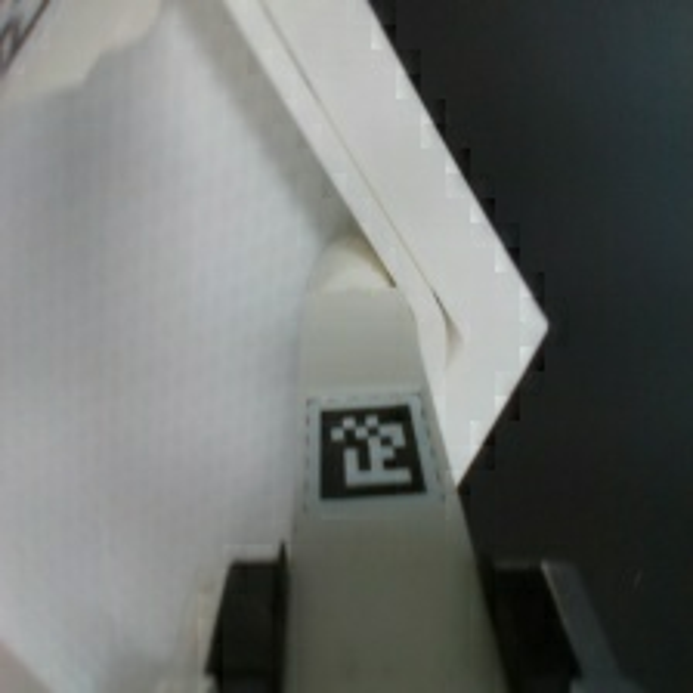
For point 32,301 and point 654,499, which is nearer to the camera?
point 32,301

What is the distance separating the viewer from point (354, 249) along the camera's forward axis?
16.9 centimetres

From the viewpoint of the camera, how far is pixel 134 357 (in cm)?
18.3

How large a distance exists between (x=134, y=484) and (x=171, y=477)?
1.4 centimetres

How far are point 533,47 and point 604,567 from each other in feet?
0.431

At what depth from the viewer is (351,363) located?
0.370 feet

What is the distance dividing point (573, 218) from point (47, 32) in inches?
6.71

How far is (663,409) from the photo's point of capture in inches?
8.03

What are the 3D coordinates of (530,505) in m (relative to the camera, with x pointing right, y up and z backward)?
(0.076, -0.039, -0.209)

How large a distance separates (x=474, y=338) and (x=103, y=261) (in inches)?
5.17

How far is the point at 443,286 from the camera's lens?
158 millimetres

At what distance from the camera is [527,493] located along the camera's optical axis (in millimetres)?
207

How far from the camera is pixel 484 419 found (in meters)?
0.167

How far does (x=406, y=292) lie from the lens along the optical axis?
0.517 feet

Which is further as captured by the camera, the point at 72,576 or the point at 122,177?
the point at 72,576

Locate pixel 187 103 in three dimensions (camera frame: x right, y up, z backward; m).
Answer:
(-0.056, 0.046, -0.167)

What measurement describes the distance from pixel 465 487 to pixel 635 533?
7.8 cm

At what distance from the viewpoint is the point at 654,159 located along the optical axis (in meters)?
0.184

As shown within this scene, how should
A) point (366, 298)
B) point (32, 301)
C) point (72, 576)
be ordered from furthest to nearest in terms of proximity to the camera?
point (72, 576) → point (32, 301) → point (366, 298)

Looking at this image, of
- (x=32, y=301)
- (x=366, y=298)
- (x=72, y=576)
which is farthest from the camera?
(x=72, y=576)

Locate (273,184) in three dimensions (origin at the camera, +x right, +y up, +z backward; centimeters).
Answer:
(-2.8, 3.2, -17.4)

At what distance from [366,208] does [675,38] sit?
0.121 meters

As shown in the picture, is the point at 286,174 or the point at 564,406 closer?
the point at 286,174
